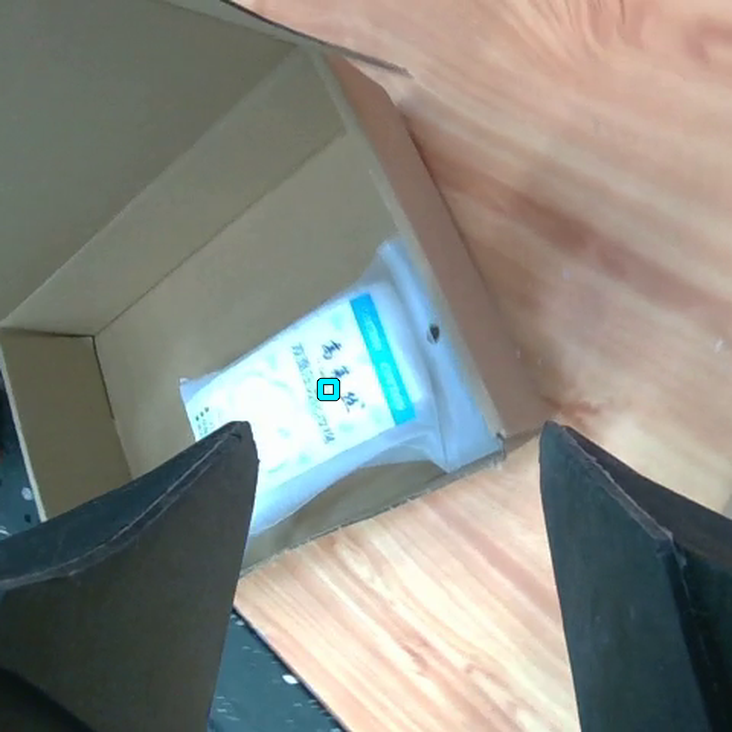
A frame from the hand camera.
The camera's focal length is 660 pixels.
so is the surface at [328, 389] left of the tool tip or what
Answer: Yes.
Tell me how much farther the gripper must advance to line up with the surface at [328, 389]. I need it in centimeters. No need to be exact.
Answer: 9 cm.
